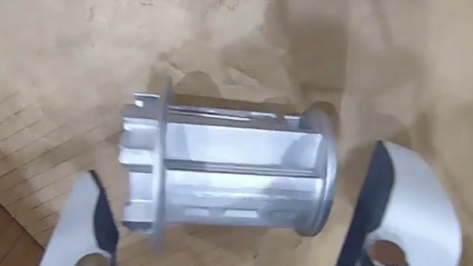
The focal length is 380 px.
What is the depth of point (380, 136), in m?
0.155
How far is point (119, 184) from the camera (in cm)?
16.8
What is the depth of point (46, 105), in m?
0.149
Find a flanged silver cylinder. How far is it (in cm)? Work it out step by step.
Pixel: (238, 162)
Edge pixels: (123, 165), (336, 157)
Size in the image = √((336 − 123)² + (165 − 157)²) = 213 px
True size ≈ 6.6 cm
Depth = focal length × true size / size in the image = 380 × 6.6 / 213 = 11.8 cm
